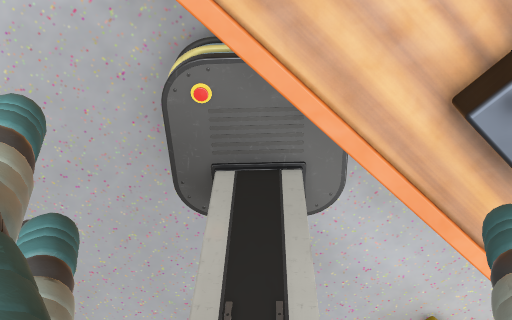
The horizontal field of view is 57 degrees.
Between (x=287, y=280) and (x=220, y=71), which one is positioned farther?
(x=220, y=71)

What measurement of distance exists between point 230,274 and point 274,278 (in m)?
0.08

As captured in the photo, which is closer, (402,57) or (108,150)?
(402,57)

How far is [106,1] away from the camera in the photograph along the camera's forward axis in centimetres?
120.1

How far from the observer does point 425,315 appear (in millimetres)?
1758

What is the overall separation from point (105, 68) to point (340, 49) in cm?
103.9

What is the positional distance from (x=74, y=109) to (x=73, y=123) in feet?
0.15

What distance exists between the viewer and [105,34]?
124.4cm

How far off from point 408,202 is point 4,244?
0.43 metres

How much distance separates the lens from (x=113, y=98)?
1.34m

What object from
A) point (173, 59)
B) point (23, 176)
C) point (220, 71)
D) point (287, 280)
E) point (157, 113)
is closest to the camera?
point (23, 176)

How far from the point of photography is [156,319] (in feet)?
5.91

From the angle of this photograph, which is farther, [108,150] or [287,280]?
[108,150]

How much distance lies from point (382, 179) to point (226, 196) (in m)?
0.63

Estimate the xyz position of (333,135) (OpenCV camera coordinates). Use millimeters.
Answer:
(69, -22, 421)

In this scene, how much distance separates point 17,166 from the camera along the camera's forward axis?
9.2 centimetres

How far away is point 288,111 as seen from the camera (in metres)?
1.08

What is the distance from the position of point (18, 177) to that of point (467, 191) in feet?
1.45

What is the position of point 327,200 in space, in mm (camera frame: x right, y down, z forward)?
(182, 103, 1201)

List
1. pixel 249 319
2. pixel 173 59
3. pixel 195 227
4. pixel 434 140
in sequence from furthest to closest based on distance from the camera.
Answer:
1. pixel 195 227
2. pixel 173 59
3. pixel 249 319
4. pixel 434 140

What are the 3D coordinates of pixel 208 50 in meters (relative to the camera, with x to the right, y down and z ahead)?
(-0.110, -0.253, 1.087)

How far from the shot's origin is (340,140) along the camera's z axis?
1.390 ft

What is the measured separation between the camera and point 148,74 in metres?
1.30
